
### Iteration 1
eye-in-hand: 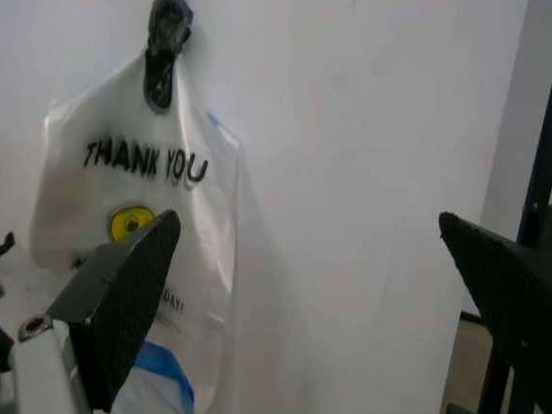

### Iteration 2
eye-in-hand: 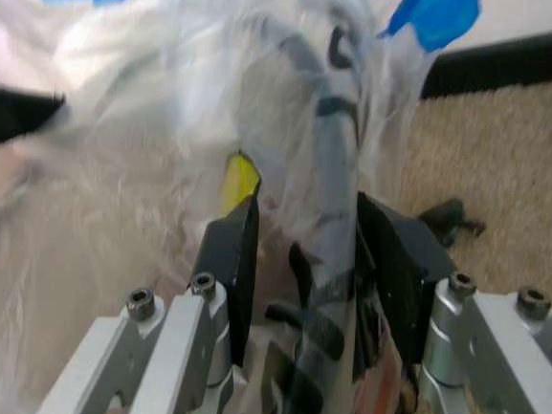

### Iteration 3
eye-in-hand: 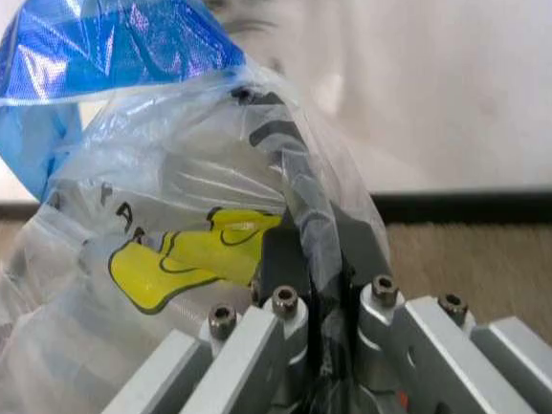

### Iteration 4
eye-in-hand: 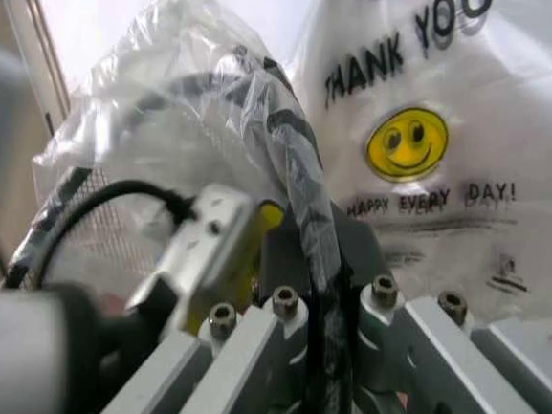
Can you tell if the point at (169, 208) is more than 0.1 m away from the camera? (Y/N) Y
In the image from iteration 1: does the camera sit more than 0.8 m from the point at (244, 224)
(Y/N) N
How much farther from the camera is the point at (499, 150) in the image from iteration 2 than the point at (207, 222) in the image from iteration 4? 0.195 m
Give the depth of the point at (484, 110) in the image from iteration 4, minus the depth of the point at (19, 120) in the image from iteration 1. -0.195 m
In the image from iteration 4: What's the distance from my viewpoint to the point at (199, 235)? 0.148 m
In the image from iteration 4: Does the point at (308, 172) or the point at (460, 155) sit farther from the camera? The point at (460, 155)
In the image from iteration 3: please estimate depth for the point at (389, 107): 0.400 m
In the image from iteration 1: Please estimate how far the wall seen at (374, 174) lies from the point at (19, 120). 0.554 m
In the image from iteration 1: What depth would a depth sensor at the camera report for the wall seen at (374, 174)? 0.468 m
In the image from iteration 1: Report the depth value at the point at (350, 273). 0.473 m
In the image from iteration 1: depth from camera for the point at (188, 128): 0.418 m
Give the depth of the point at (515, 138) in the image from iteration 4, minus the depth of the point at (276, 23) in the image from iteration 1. -0.193 m
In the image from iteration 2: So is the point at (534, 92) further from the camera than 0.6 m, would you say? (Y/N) N
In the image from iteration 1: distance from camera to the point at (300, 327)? 0.476 m
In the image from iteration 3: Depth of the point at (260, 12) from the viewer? 0.319 m
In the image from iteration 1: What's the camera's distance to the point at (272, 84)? 0.468 m
